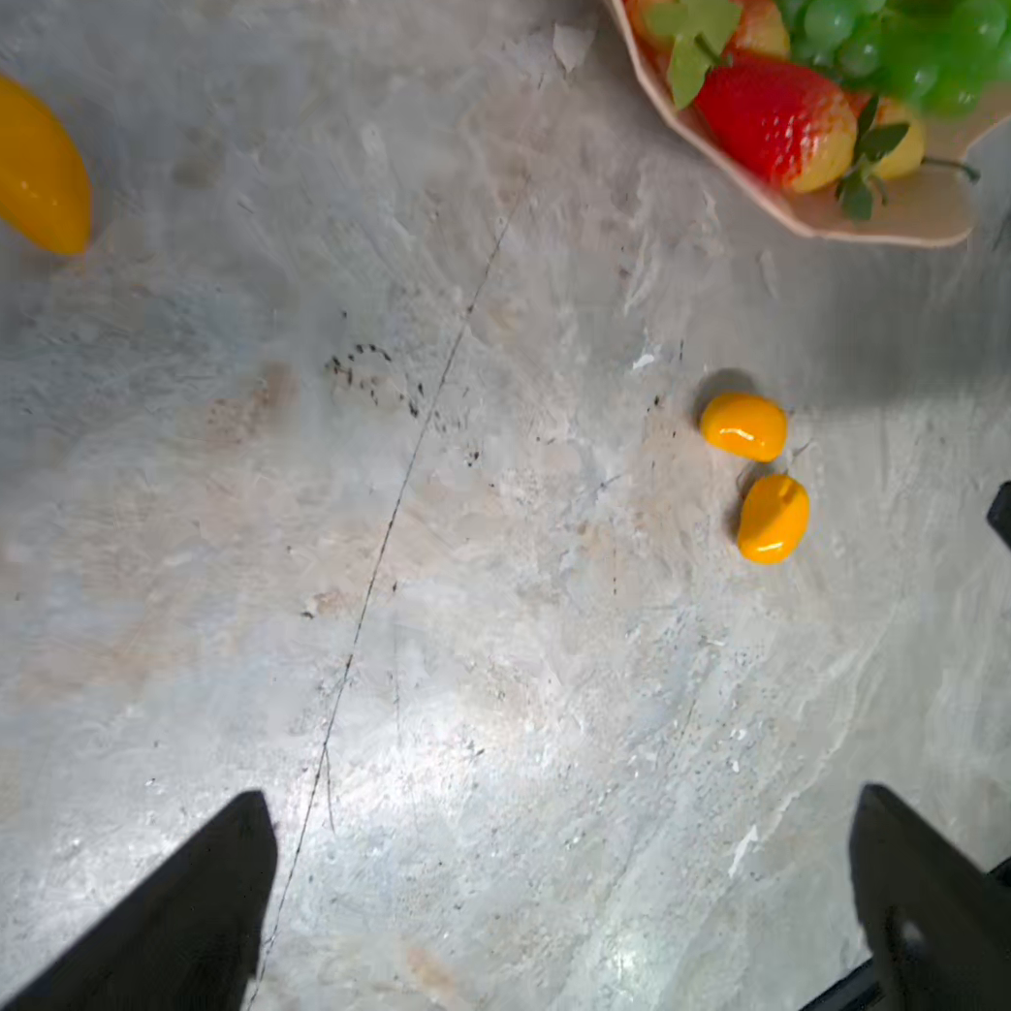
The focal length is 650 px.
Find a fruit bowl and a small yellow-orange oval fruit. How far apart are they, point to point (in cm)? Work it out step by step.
Fruit bowl: at (924, 213), depth: about 24.9 cm
Small yellow-orange oval fruit: at (743, 423), depth: about 26.0 cm
Gap across the image: about 10.0 cm
Depth gap = 26.0 - 24.9 = 1.1 cm
Straight-line distance = sqrt(gap across the image^2 + depth gap^2) = sqrt(10.0^2 + 1.1^2) = 10.1 cm
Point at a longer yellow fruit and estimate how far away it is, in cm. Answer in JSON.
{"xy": [7, 144], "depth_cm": 14.6}
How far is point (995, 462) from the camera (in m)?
0.38
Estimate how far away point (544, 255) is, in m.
0.24
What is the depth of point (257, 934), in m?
0.09
